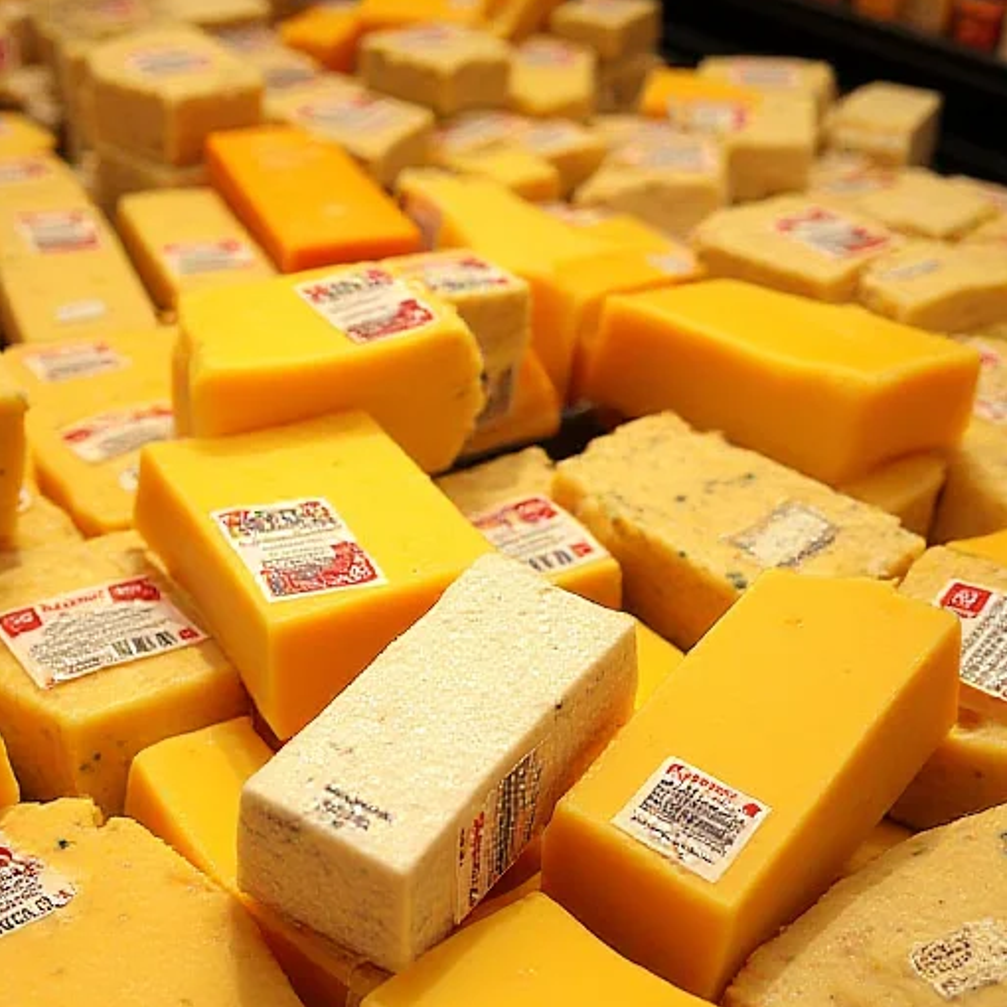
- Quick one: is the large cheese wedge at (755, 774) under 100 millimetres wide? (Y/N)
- Y.
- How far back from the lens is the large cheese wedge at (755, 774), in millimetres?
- 602 millimetres.
